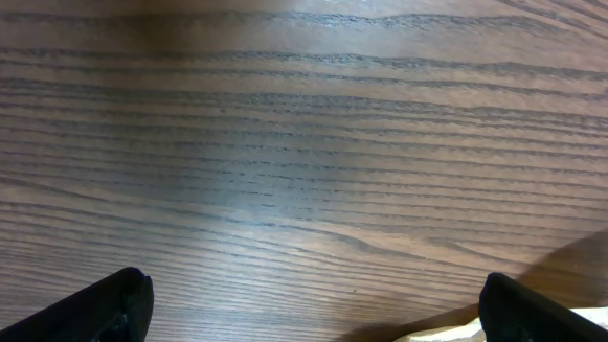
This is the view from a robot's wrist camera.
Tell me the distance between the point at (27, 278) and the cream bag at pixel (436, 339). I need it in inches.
9.3 in

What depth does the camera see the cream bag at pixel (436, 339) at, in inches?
8.5 in

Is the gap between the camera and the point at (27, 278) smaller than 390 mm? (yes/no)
Yes

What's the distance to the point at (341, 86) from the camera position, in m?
0.147 m

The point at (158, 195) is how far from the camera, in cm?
16.2 cm

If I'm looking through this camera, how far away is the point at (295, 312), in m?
0.211 m

